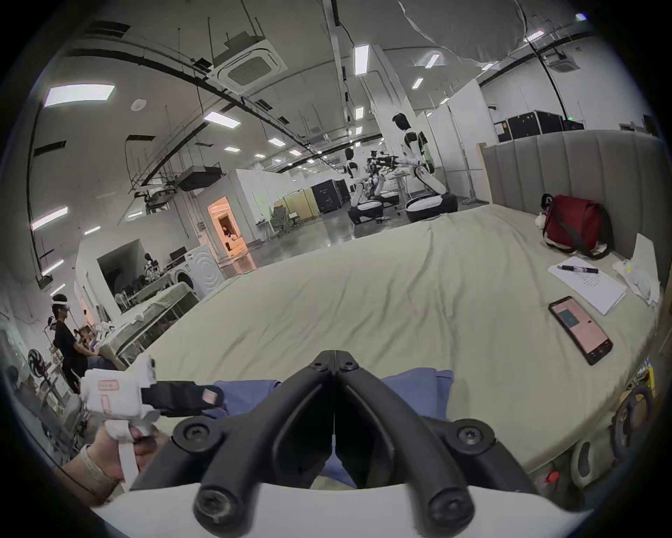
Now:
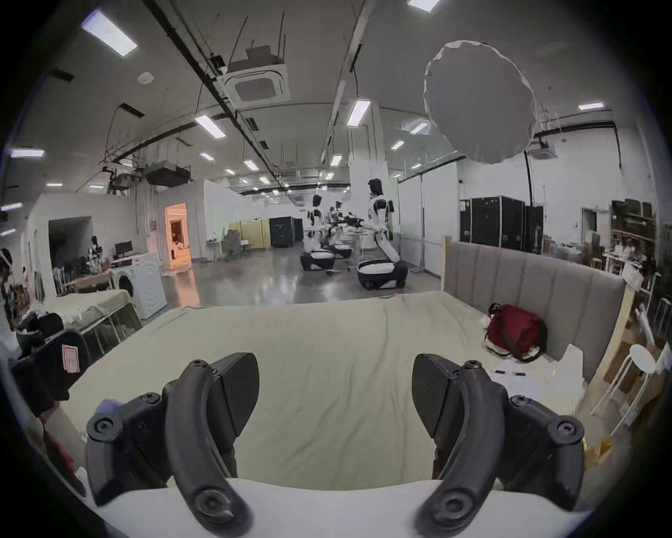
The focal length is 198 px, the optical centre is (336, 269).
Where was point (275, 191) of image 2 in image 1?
[310, 161]
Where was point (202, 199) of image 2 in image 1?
[240, 188]
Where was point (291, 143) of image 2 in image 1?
[309, 110]
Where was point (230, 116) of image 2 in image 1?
[237, 104]
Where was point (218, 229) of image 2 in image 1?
[265, 210]
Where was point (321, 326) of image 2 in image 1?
[361, 255]
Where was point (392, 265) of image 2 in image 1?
[439, 197]
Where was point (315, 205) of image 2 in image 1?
[349, 158]
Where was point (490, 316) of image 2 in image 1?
[545, 212]
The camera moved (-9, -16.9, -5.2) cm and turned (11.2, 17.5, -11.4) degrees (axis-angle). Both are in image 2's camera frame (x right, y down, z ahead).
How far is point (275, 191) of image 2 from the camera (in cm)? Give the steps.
Match in image 1: (310, 161)
Lens distortion: too large to triangulate
Depth ≈ 770.8 cm
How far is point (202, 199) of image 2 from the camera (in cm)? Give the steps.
Match in image 1: (240, 188)
Lens distortion: too large to triangulate
Depth ≈ 570.3 cm
